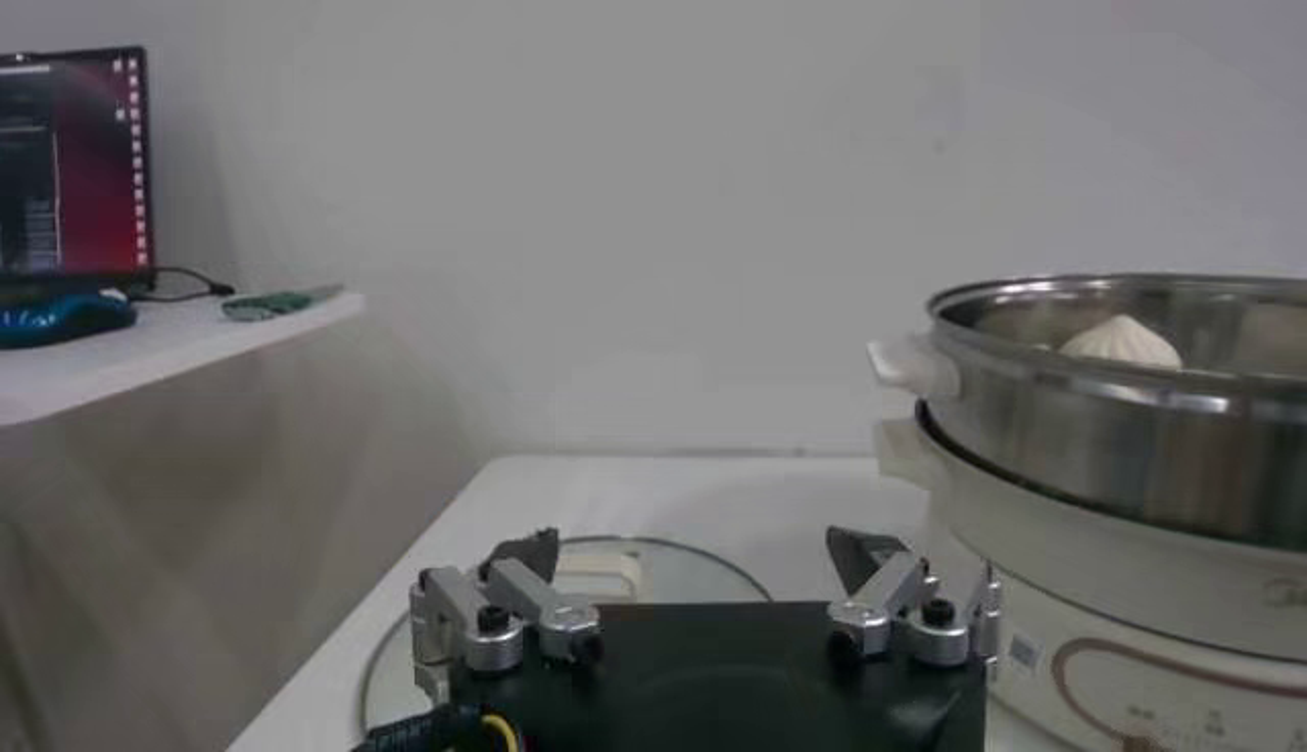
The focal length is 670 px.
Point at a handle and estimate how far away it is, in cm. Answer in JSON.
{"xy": [909, 366], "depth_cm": 38.5}
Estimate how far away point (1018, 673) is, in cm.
35.6
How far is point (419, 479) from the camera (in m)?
0.83
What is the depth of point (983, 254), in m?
0.67
